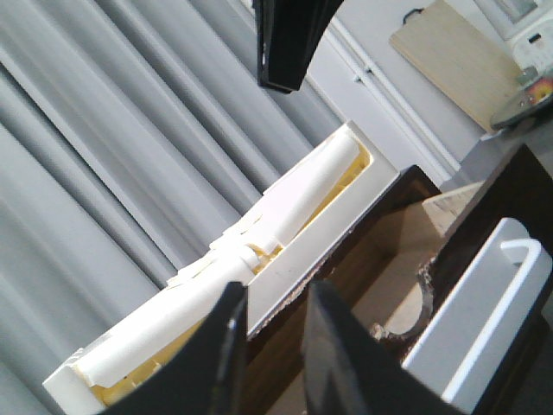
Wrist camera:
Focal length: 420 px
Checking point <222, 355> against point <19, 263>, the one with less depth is point <222, 355>.
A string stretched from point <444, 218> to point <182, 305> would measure 24.8 centimetres.
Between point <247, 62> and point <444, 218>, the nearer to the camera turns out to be point <444, 218>.
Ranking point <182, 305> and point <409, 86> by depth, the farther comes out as point <409, 86>.
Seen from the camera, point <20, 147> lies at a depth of 76.4 centimetres.
